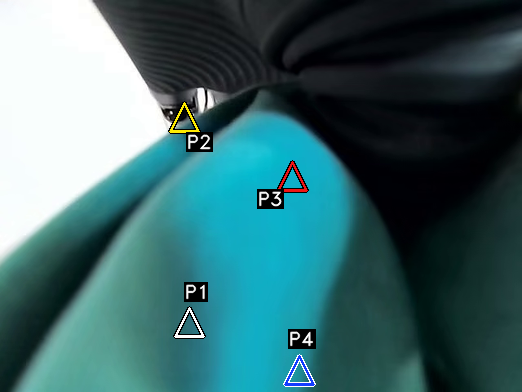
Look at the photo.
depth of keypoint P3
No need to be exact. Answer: 7 centimetres
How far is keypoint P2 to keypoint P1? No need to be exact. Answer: 12 centimetres
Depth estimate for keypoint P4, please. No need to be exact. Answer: 5 centimetres
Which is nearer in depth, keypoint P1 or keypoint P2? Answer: keypoint P1
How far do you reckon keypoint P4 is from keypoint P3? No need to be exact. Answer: 4 centimetres
